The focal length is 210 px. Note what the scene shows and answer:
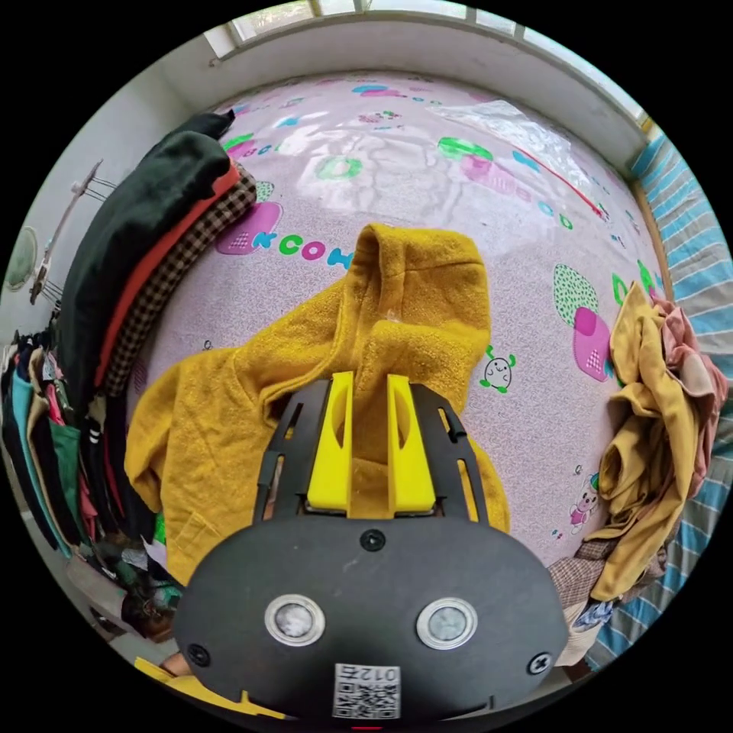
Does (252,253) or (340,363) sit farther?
(252,253)

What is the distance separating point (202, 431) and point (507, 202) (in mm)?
714

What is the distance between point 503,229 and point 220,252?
1.814 feet

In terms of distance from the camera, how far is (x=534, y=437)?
0.276 meters

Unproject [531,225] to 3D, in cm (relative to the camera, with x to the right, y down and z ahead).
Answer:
(33.5, -29.7, 29.4)

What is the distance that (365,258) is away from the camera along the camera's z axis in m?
0.250

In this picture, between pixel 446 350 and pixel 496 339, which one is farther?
pixel 496 339

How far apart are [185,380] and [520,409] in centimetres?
53.3

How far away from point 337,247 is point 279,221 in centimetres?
14.4

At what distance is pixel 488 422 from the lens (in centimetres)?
28.3

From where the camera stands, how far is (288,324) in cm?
26.2

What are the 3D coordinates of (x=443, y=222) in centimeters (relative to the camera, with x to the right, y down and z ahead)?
(13.4, -25.9, 30.4)

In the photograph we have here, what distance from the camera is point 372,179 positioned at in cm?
32.1

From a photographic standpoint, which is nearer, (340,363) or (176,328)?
(340,363)

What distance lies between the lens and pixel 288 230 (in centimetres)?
32.3

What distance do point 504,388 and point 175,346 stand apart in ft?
1.966

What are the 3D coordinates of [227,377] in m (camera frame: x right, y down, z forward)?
(-0.197, 0.008, 0.265)

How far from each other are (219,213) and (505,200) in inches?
22.52

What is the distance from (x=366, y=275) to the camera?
0.256m

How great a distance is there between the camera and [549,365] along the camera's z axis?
28.0cm

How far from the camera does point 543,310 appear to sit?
0.286 m
